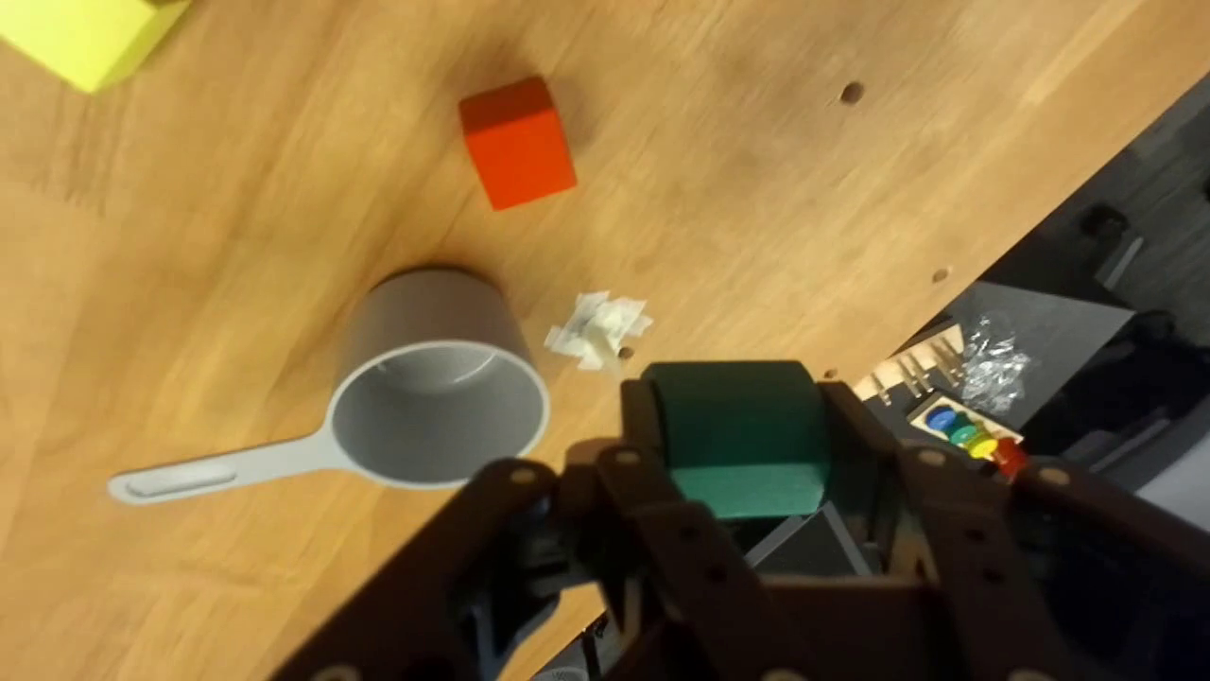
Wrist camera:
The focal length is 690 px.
<question>Drawing a vertical divider line midway between the yellow block near (x=90, y=39) and the red block near (x=510, y=116), which side of it is the red block near (x=510, y=116) on, right or left?</question>
<answer>right</answer>
<question>Taking error as where the robot ended minus where it should be, in image x increasing rightward: if it should be at the yellow block near (x=90, y=39) but ended at the red block near (x=510, y=116), is the error positive or negative?</question>
<answer>positive</answer>
